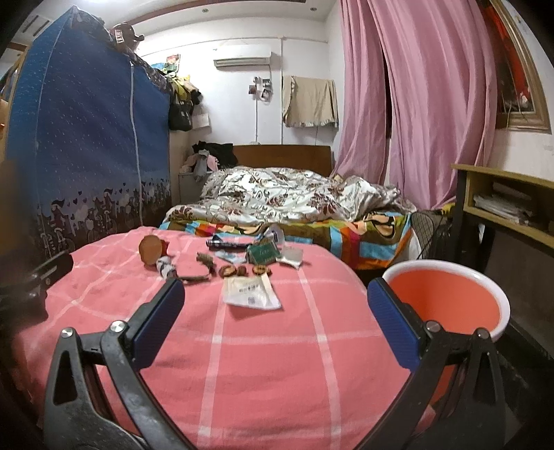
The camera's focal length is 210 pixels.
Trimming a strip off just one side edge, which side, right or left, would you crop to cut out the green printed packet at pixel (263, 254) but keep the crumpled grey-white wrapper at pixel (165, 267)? right
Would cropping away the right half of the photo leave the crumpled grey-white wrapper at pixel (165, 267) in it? yes
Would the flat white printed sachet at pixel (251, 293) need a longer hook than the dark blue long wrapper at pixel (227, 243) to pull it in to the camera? no
